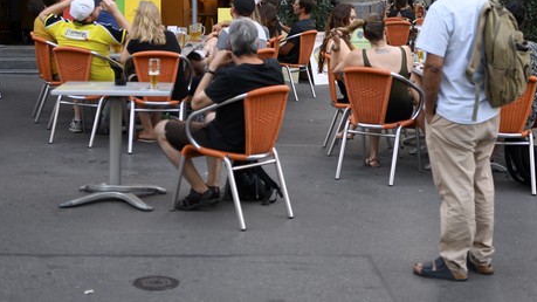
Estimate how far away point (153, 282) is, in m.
5.477
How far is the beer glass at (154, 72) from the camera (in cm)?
755.9
